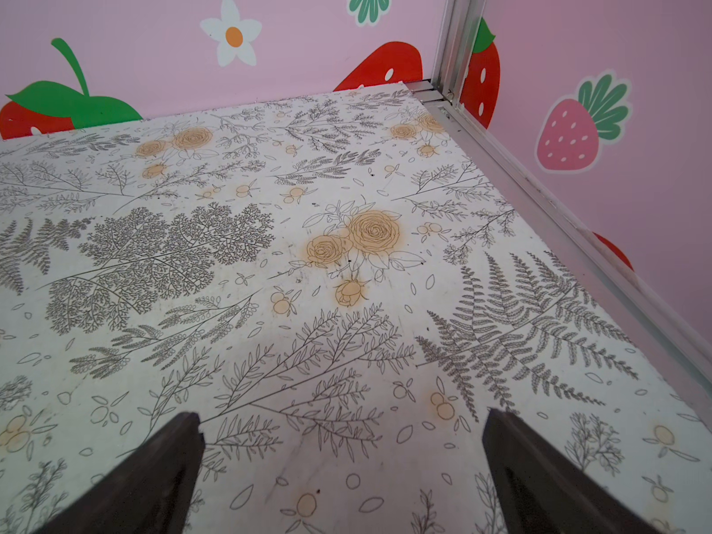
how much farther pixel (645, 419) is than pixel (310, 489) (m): 0.025
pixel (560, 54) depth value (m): 0.292
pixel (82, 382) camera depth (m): 0.158
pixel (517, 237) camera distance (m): 0.238
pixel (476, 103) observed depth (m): 0.404
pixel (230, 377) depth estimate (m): 0.164
